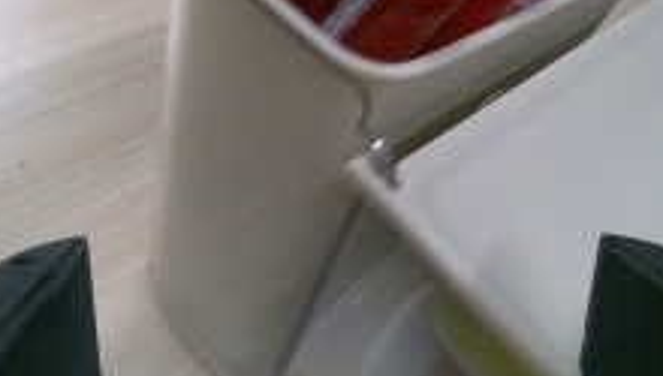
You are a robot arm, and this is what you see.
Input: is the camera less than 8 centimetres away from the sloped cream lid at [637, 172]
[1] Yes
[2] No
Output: [2] No
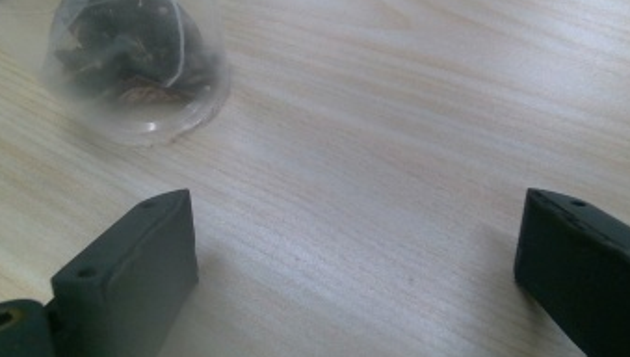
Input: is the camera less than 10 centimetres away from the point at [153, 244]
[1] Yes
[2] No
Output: [1] Yes
